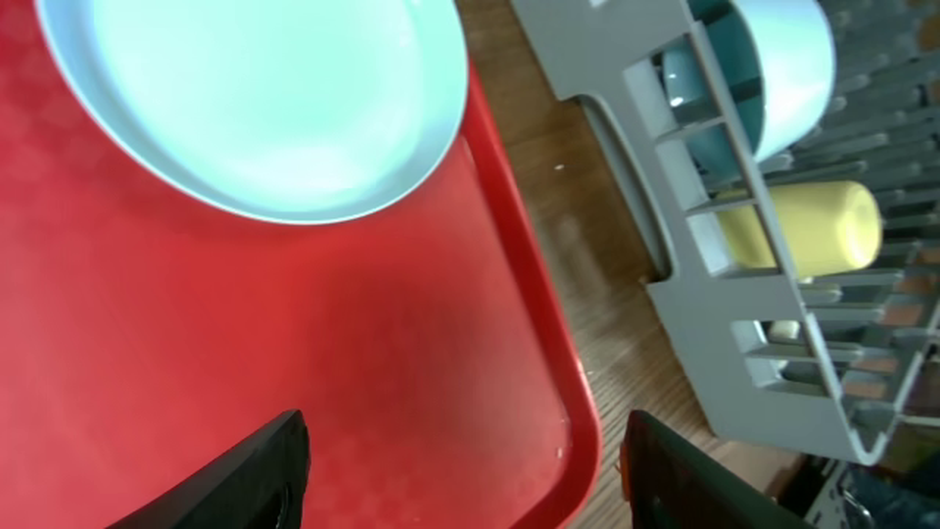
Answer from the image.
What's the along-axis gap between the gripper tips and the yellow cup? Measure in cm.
Around 20.4 centimetres
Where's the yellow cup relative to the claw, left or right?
Right
